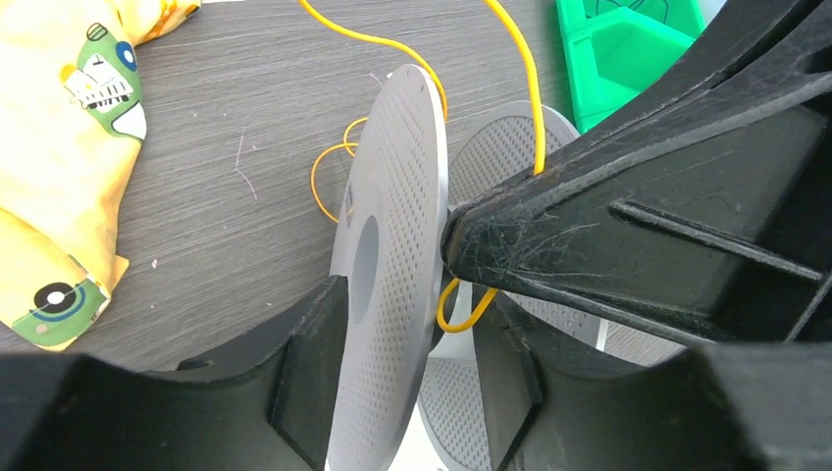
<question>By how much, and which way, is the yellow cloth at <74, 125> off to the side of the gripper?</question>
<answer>left 0.211 metres</answer>
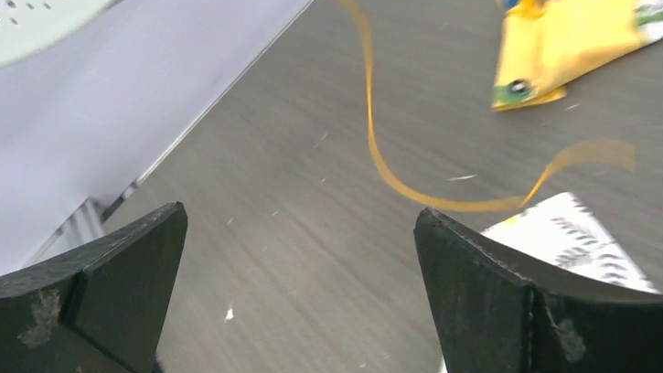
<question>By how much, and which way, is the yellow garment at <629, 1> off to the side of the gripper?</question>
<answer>right 0.317 metres</answer>
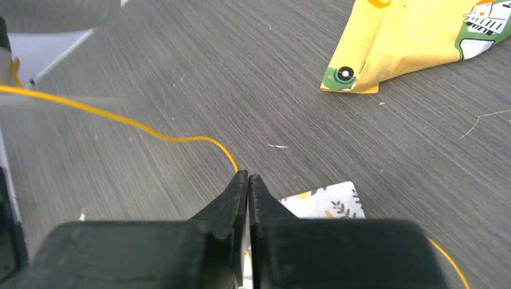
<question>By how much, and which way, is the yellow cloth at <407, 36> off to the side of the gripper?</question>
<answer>right 0.171 metres</answer>
